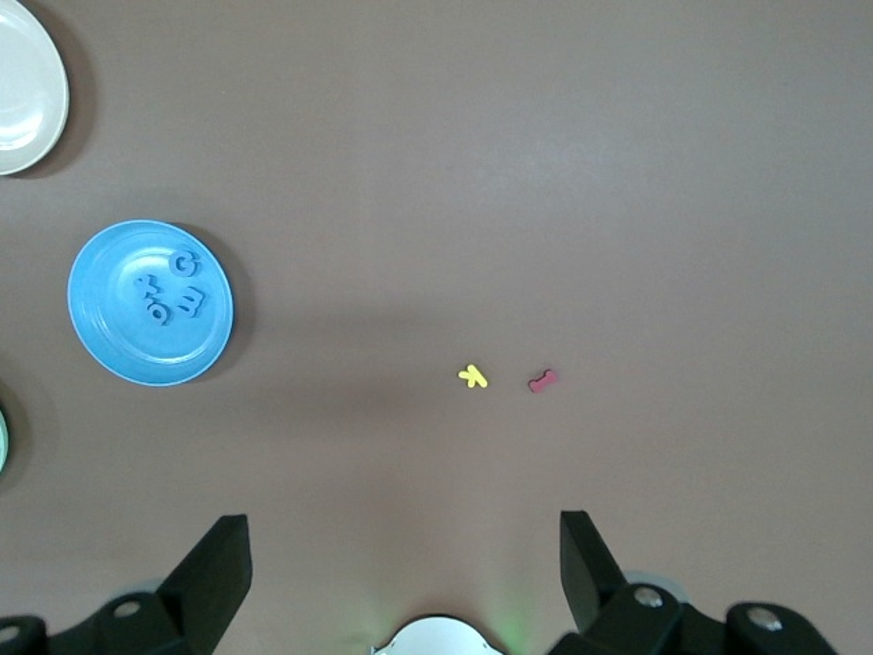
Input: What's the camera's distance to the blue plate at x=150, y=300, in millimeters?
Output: 633 millimeters
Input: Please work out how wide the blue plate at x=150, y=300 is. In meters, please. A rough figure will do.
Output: 0.20 meters
